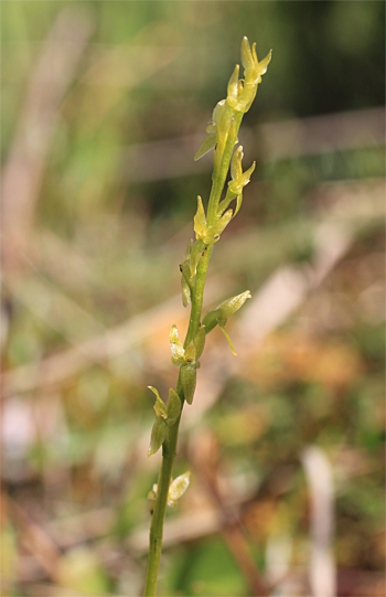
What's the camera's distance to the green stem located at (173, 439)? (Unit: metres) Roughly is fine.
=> 0.09
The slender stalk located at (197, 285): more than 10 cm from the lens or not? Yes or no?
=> no
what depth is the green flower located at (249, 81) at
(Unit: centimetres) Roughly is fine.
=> 8
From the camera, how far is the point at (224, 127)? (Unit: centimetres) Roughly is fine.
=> 8
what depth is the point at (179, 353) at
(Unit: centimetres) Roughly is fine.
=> 8
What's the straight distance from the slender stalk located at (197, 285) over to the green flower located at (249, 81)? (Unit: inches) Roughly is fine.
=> 1
